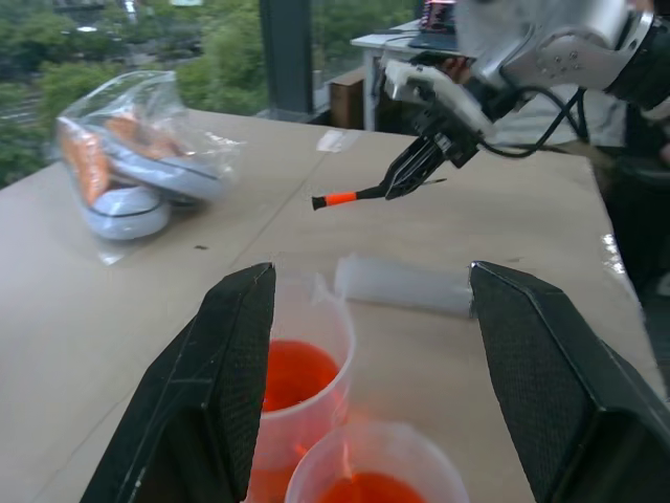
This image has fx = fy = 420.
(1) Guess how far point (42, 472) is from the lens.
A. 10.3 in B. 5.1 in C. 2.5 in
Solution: A
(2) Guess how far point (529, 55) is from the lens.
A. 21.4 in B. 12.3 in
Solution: B
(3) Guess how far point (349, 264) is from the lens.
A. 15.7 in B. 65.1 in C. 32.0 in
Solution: A
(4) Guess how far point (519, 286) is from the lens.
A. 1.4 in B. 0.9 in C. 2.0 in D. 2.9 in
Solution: D
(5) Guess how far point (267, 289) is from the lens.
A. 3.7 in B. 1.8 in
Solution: A
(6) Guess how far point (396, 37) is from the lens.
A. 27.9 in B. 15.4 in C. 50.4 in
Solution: C
